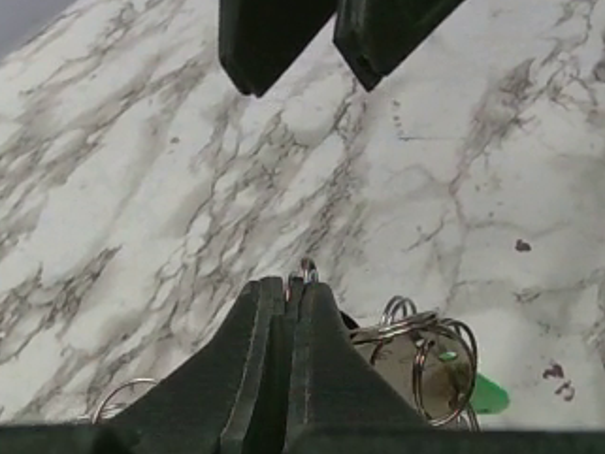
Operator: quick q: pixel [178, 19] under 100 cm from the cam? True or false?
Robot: true
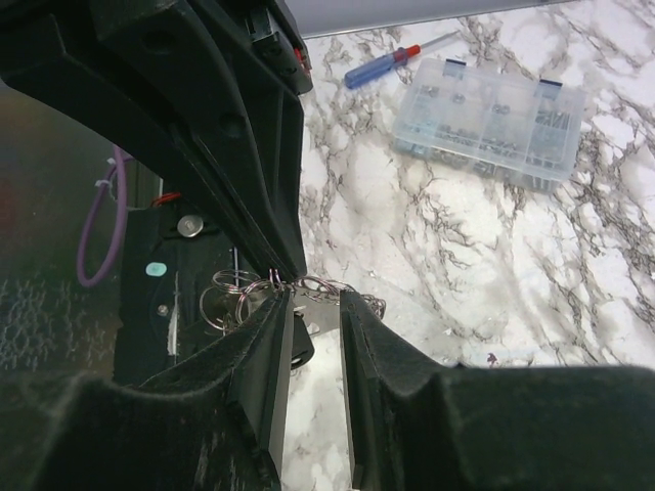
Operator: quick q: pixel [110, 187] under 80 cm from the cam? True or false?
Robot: true
